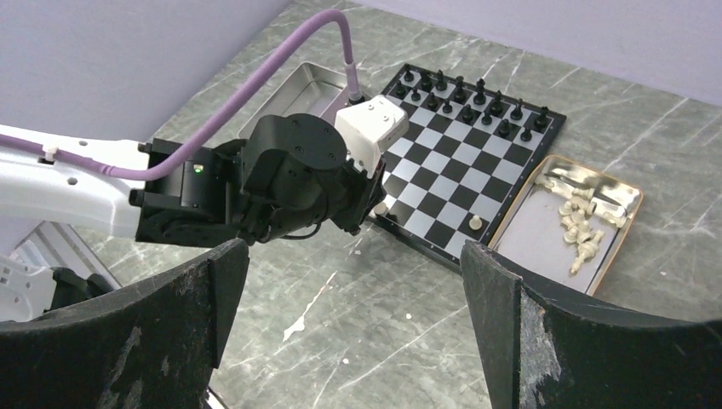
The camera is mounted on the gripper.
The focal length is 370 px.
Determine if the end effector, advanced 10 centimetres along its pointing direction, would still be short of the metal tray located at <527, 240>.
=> Yes.
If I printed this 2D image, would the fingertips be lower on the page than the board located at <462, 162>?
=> Yes.
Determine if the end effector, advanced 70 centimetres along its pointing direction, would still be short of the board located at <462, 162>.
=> No.
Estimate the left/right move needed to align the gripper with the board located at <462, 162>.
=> 14.2 centimetres to the right.
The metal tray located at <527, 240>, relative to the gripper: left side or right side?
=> Right.
